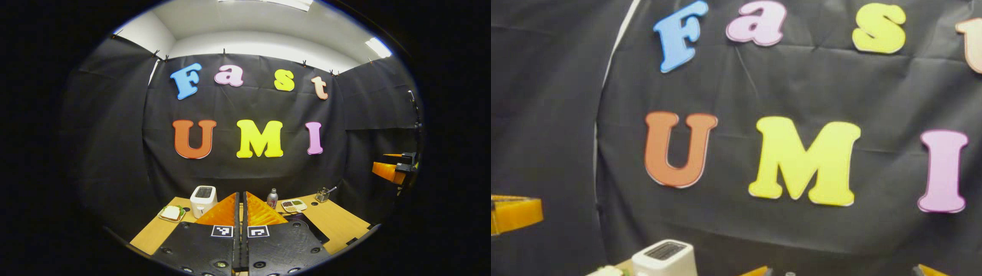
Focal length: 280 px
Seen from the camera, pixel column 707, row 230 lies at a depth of 37.8in.
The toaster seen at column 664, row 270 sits 27.4in from the camera.
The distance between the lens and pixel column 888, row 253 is 27.6in.
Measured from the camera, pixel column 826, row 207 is 32.2in away.
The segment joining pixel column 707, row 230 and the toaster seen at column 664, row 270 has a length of 11.4in.
